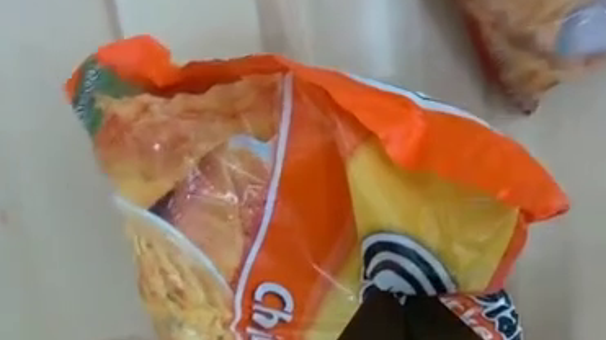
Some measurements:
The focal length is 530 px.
Comparing pixel x=97, y=0 and pixel x=247, y=66, the more distant object is pixel x=97, y=0.
Pixel x=30, y=327 has a depth from the camera of 183 millimetres.
Pixel x=546, y=285 is more remote from the camera than pixel x=270, y=263 by 84 millimetres.
Of the orange packet at x=299, y=232 and pixel x=577, y=167, the one with the larger depth is pixel x=577, y=167.
The straight-line distance between the orange packet at x=299, y=232 and pixel x=97, y=0 is 106 millimetres.
From the lens, pixel x=526, y=291 is about 200 millimetres away.
